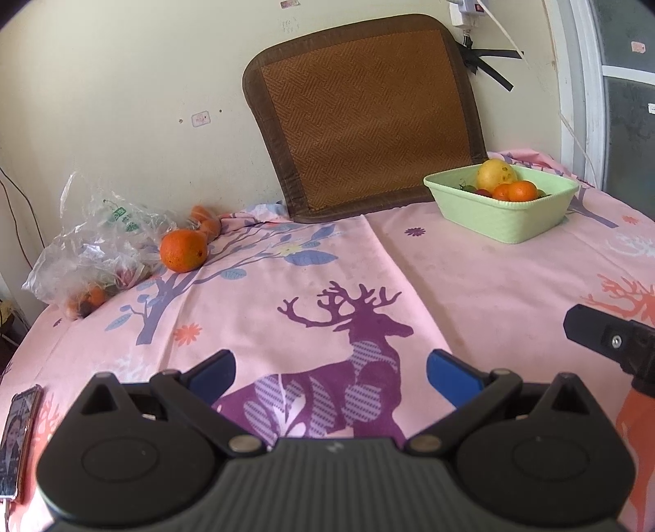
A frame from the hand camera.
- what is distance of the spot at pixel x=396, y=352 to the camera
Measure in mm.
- Somewhere near 213 millimetres.
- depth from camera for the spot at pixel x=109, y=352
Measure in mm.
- Maybe 275 millimetres.
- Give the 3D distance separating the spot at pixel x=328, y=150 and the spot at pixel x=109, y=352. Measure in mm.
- Straight line: 457 millimetres.
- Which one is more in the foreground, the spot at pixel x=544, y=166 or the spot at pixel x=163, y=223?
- It's the spot at pixel x=163, y=223.
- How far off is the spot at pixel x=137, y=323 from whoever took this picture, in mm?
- Close to 316 millimetres.
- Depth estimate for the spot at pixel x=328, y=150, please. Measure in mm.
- Approximately 499 millimetres.
